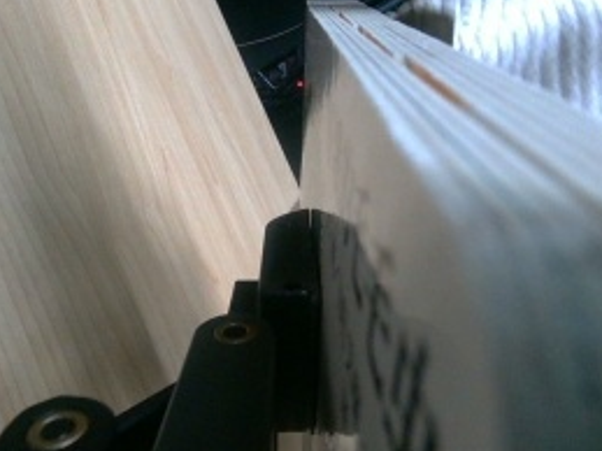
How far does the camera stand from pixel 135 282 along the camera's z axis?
0.848 feet

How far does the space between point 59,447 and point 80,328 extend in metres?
0.16

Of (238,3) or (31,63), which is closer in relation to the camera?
(31,63)

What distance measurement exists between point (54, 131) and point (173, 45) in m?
0.20

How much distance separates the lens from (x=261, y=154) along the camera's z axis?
50.6 centimetres

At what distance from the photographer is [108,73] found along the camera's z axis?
1.052ft

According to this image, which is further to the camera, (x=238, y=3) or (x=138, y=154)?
(x=238, y=3)

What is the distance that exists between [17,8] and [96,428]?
0.28 metres

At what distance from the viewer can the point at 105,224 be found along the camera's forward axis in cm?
25.7

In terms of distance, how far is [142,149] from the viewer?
31.8cm

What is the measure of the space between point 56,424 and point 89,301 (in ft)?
0.55

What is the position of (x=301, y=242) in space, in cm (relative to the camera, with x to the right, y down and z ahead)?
(0.0, 0.4, 11.5)

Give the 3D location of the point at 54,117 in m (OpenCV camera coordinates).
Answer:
(-0.127, -0.056, 0.258)

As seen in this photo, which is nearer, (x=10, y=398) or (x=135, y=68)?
(x=10, y=398)

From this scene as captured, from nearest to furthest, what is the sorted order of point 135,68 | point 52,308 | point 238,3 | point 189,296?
point 52,308, point 189,296, point 135,68, point 238,3

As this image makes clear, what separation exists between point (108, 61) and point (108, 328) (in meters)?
0.19

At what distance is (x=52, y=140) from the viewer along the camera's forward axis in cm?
24.9

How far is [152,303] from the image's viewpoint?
0.865 feet

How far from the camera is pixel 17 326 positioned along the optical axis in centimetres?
18.9

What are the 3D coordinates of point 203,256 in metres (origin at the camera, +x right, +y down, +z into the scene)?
(-0.064, 0.020, 0.328)

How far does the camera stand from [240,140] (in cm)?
47.5

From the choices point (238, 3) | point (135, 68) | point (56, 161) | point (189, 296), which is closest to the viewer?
point (56, 161)

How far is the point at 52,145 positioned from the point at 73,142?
1.5 cm
